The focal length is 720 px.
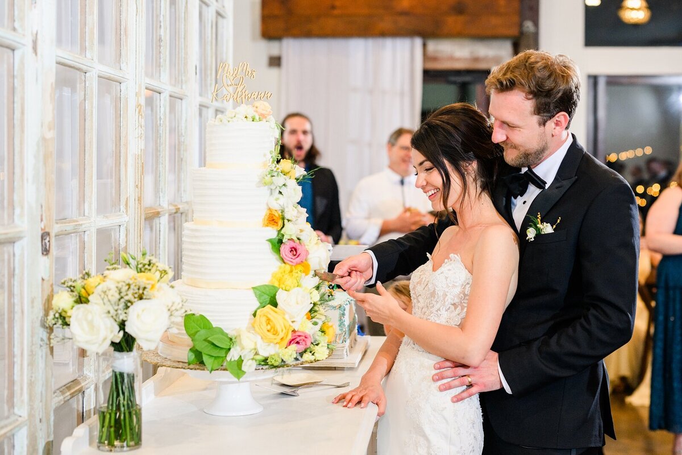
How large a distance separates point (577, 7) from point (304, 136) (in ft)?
9.75

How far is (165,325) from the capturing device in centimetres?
151

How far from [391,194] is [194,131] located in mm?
2462

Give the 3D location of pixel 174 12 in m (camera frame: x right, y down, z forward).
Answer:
(-0.60, -0.77, 2.58)

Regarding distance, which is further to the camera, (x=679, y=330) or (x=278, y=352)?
(x=679, y=330)

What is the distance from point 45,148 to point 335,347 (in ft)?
3.87

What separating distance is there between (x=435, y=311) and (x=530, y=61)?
0.72 metres

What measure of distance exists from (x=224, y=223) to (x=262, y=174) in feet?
0.53

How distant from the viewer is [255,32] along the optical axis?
20.9 feet

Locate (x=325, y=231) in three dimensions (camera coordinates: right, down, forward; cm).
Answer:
(-10, 2, 471)

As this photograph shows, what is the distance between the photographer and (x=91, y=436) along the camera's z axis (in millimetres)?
1624

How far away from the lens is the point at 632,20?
242 inches

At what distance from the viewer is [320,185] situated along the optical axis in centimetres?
470

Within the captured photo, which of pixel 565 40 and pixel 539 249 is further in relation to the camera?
pixel 565 40

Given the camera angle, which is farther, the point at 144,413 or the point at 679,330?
the point at 679,330

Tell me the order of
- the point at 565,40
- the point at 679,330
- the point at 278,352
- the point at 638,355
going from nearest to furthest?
the point at 278,352, the point at 679,330, the point at 638,355, the point at 565,40

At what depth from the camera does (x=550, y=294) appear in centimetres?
187

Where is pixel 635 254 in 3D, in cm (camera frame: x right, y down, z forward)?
(73, 7, 179)

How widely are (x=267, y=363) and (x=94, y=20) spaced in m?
0.97

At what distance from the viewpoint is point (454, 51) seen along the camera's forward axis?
6176mm

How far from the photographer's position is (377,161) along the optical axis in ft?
20.7

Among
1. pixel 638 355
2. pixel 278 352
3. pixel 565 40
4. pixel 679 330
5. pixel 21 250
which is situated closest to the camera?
pixel 21 250

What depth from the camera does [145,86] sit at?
2.24 metres
